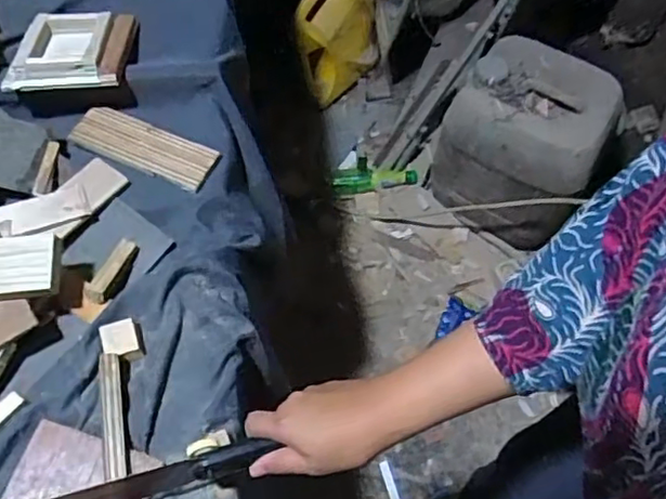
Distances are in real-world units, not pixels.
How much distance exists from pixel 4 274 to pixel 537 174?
0.96 m

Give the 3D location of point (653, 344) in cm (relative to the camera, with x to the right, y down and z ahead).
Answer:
(14.6, 4.3, 29.8)

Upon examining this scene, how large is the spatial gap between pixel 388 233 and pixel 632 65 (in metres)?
0.73

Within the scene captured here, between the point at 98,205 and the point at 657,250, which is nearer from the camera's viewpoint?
the point at 657,250

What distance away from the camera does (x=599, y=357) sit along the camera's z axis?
14.16 inches

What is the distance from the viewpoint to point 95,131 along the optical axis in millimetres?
678

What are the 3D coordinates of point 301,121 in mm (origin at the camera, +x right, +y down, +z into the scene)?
(-77, -313, 1589)

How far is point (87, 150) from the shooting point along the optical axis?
2.215ft

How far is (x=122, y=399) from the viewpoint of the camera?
557mm

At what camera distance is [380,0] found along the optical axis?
150.4 cm

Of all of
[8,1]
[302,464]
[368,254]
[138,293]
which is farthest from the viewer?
[368,254]

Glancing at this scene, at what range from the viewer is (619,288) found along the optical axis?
1.336ft

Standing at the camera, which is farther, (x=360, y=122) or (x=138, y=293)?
(x=360, y=122)

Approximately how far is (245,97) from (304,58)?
18.6 centimetres

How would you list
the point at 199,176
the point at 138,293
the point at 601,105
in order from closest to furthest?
the point at 138,293, the point at 199,176, the point at 601,105

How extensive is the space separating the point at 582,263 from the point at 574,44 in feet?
4.78

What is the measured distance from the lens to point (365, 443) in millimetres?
470

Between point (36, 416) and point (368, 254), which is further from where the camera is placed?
point (368, 254)

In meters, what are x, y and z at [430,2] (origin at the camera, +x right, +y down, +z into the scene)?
(0.216, -0.550, 1.456)

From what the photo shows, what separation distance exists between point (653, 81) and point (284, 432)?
4.787 ft

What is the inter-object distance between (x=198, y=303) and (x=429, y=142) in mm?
1032

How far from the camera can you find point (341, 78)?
162.5 centimetres

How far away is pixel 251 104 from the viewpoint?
4.933 ft
